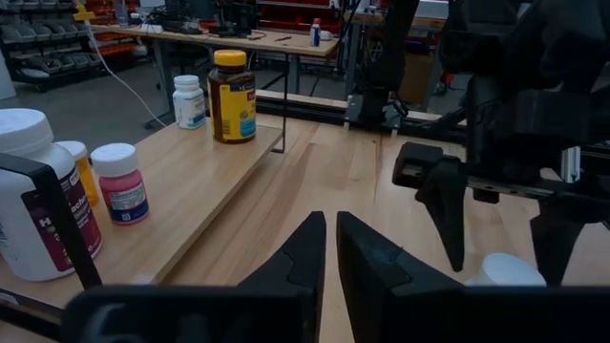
**Work out how far the point at (140, 160) is from the camera's viewpoint.**
The estimated depth of the point at (140, 160) from the camera is 43.5 cm.

**Report the depth value at the point at (91, 142).**
The depth of the point at (91, 142) is 245.7 cm.

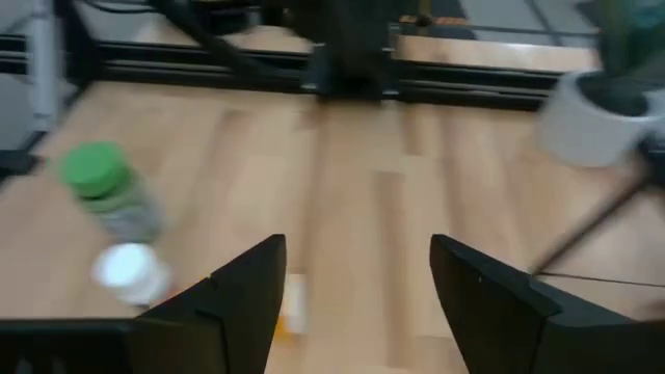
**Work out how far the point at (298, 192) is from the camera's viewpoint.**
The estimated depth of the point at (298, 192) from the camera is 36.1 cm.

**Report the depth value at the point at (374, 248).**
The depth of the point at (374, 248) is 32.2 cm.

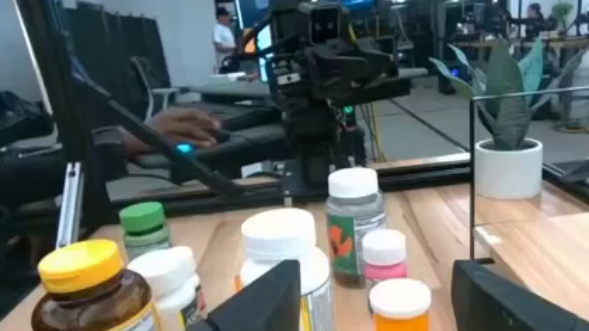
**Work out how far the point at (391, 291) is from the camera's viewpoint.**
The estimated depth of the point at (391, 291) from the camera is 33.0 cm.

**Report the depth value at the point at (51, 324).**
The depth of the point at (51, 324) is 26.3 cm.

